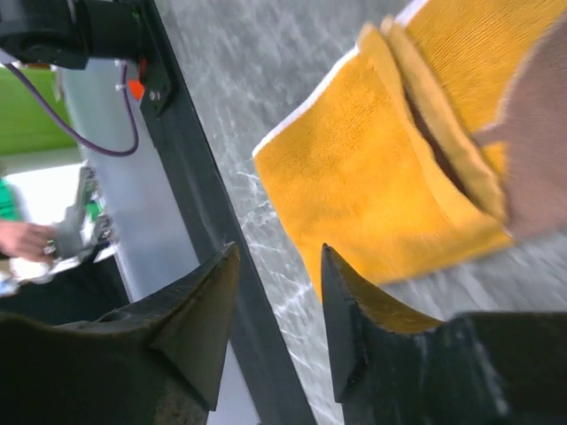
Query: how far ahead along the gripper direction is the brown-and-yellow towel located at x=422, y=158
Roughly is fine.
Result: 52mm.
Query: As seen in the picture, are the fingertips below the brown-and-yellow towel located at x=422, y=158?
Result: Yes.
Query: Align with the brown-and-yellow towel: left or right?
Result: Right.
